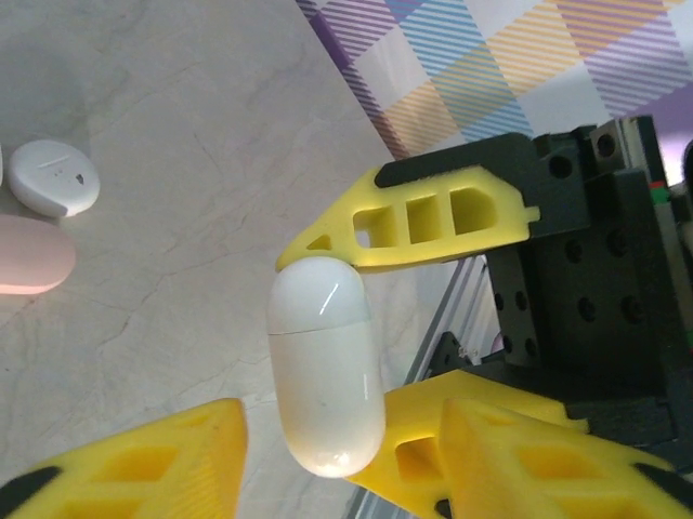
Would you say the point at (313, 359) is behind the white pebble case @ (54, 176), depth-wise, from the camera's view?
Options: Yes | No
No
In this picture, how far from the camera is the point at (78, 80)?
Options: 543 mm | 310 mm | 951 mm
310 mm
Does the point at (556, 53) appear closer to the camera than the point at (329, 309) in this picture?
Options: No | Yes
No
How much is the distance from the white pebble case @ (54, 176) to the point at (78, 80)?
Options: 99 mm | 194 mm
99 mm
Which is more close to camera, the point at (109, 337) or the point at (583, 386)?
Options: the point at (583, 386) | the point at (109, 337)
the point at (583, 386)
